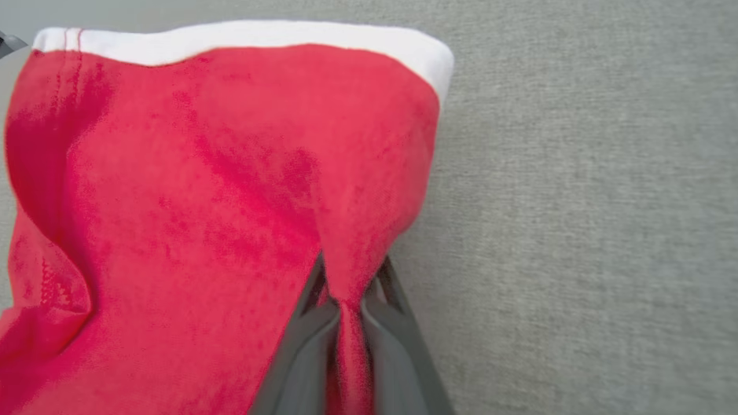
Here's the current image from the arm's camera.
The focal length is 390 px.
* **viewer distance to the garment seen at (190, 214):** 16.0 cm
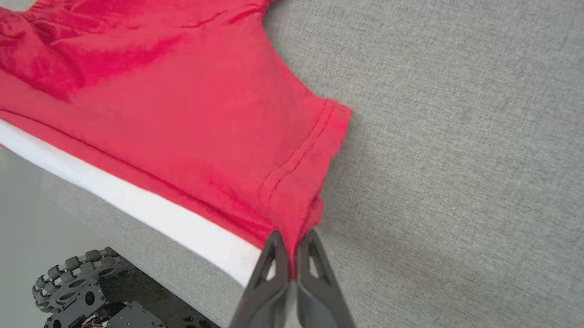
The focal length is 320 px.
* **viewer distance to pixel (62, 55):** 26.7 cm
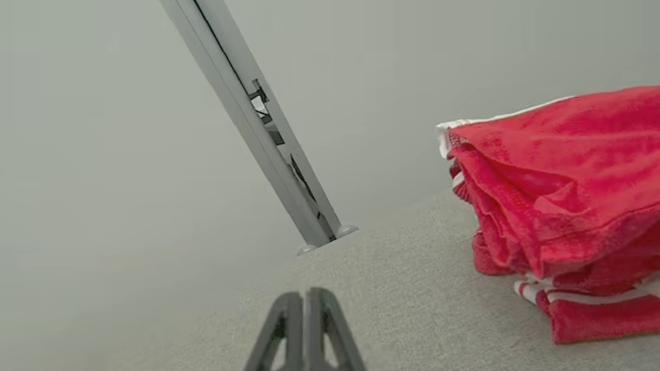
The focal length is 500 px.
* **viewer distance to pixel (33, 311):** 81.7 cm
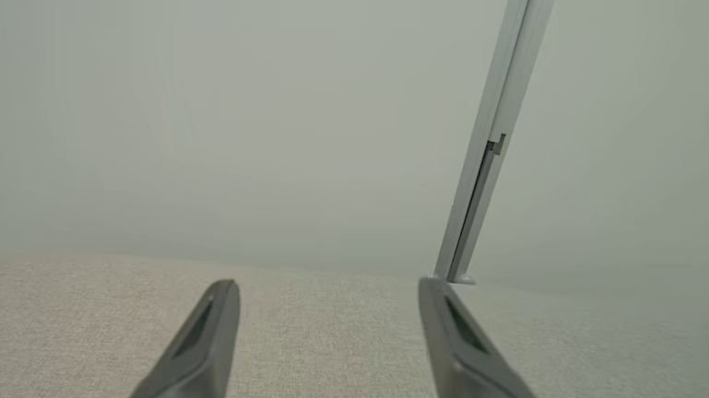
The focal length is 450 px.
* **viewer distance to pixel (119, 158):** 70.0 cm
